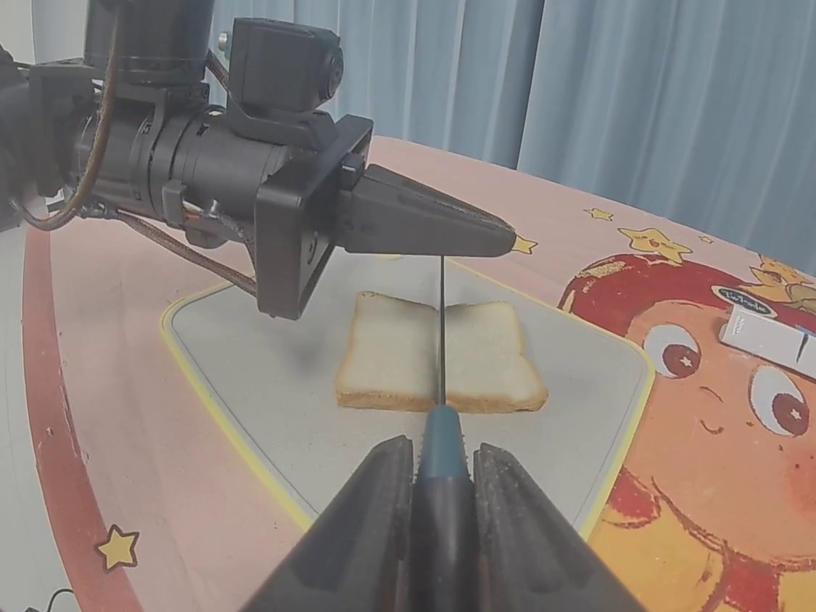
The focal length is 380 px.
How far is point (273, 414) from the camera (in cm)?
15.9
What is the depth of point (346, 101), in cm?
146.3
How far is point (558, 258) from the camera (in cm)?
33.2
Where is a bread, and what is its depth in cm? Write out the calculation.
Position in the image: (390, 367)
Edge pixels: (346, 349), (532, 362)
Apparent size = sqrt((532 - 346)**2 + (362 - 349)**2) = 186 px
Actual size ~ 9.2 cm
Depth = focal length * actual size / apparent size = 380 * 9.2 / 186 = 18.8 cm
